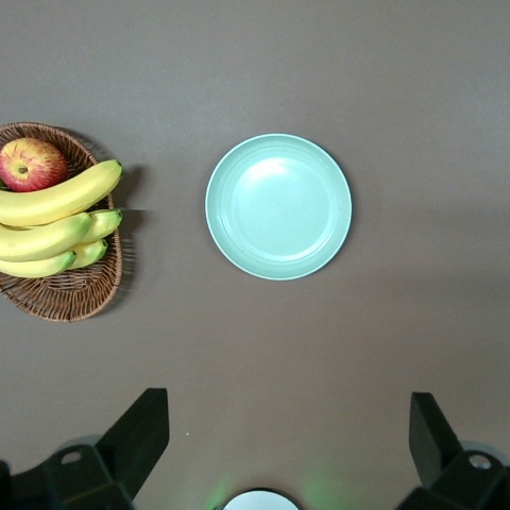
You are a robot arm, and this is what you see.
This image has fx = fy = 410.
Question: If an opening were sized for the red-yellow apple but the mint-green plate at (277, 193) needed to pass through, would it be too wide or too narrow?
Answer: Too narrow

Question: Swinging the camera left or right: which one points it more at the red-yellow apple?
Answer: Left

Question: When the red-yellow apple is dragged toward the photo's centre, which side of it leads, left or right?
Answer: Right

Question: Which would use up less space in a suitcase: the red-yellow apple or the mint-green plate at (277, 193)?
Answer: The red-yellow apple

